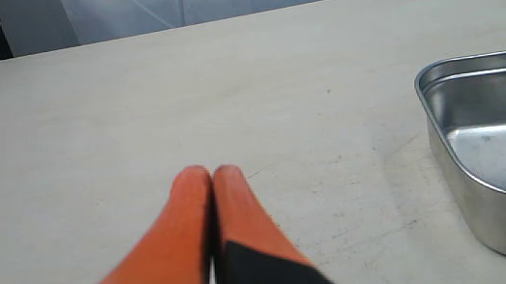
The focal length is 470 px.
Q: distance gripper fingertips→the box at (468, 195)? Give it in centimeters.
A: approx. 24.0 cm
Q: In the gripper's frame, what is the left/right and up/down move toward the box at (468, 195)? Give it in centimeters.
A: 15.9 cm to the right; 10.0 cm down
